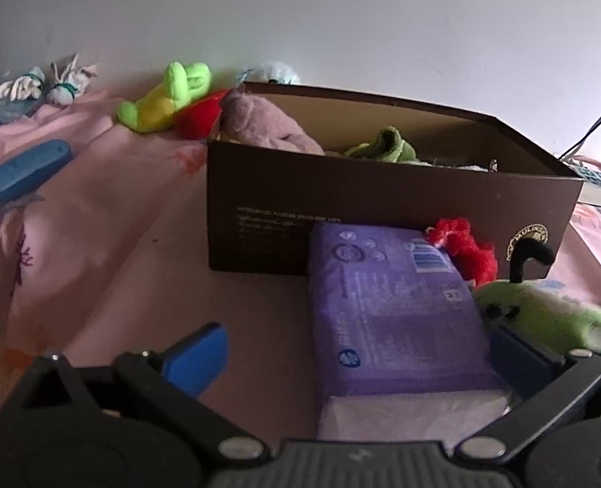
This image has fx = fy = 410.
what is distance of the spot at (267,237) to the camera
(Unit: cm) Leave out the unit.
30.8

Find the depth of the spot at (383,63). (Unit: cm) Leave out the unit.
67.4

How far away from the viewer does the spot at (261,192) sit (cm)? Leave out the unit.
28.6

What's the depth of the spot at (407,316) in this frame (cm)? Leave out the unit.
21.9

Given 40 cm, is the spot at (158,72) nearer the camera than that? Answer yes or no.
No

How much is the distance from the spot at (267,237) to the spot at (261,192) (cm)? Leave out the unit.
3.8

